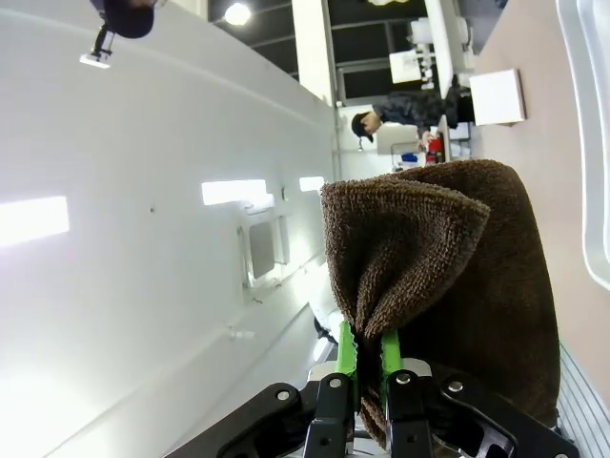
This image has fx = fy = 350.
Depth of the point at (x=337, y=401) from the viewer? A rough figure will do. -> The estimated depth of the point at (x=337, y=401) from the camera is 0.1 m.
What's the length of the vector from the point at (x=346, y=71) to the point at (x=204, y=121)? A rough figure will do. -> distance from the point at (x=346, y=71) to the point at (x=204, y=121) is roughly 4.3 m
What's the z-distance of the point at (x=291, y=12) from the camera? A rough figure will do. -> The range from the camera to the point at (x=291, y=12) is 5.4 m.
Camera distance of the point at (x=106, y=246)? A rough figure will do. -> The camera is separated from the point at (x=106, y=246) by 1.7 m.
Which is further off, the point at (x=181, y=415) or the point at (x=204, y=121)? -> Given the point at (x=181, y=415) and the point at (x=204, y=121), the farther one from the lens is the point at (x=204, y=121).
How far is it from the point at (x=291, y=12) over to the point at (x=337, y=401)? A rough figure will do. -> The actual distance between the point at (x=291, y=12) and the point at (x=337, y=401) is close to 6.8 m.
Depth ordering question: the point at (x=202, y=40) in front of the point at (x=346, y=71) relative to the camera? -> yes
